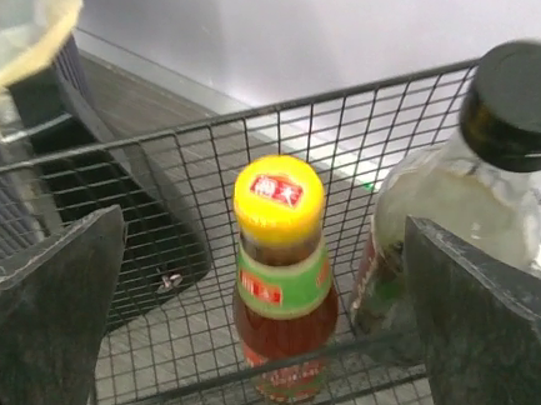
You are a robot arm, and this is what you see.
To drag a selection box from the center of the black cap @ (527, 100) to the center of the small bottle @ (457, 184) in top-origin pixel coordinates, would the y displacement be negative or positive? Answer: positive
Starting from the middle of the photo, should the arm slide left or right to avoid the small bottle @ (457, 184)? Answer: left
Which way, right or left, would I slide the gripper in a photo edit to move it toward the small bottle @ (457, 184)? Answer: right
